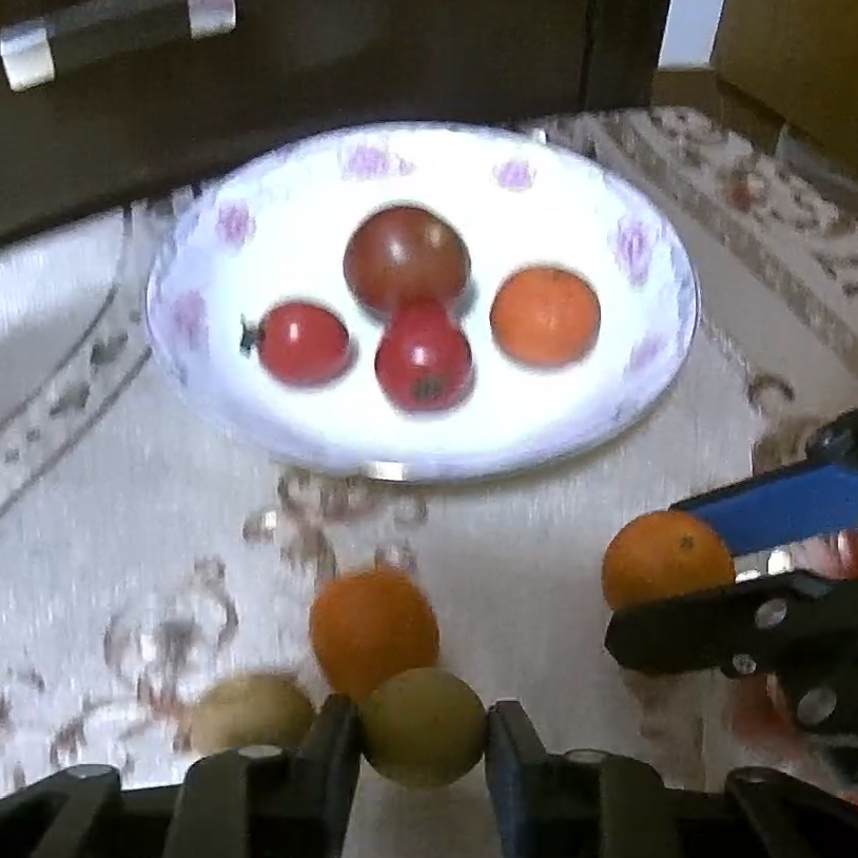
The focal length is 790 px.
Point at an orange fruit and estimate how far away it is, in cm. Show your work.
Pixel: (371, 623)
Endpoints: (315, 657), (426, 599)
Apparent size = √((426 − 315)² + (657 − 599)²) = 125 px
Physical size ≈ 3.0 cm
Depth = focal length × physical size / apparent size = 790 × 3.0 / 125 = 19.0 cm
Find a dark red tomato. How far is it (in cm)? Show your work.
Pixel: (300, 343)
Endpoints: (241, 344), (350, 344)
Apparent size = 350 − 241 = 109 px
Physical size ≈ 3.4 cm
Depth = focal length × physical size / apparent size = 790 × 3.4 / 109 = 24.6 cm
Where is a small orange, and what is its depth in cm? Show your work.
Pixel: (547, 314)
Endpoints: (490, 316), (600, 316)
Apparent size = 600 − 490 = 110 px
Physical size ≈ 3.5 cm
Depth = focal length × physical size / apparent size = 790 × 3.5 / 110 = 25.1 cm
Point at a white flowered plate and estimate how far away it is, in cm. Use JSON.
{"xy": [266, 238], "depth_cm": 28.2}
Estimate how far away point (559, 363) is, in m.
0.25
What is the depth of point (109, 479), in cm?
23.6
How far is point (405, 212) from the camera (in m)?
0.24
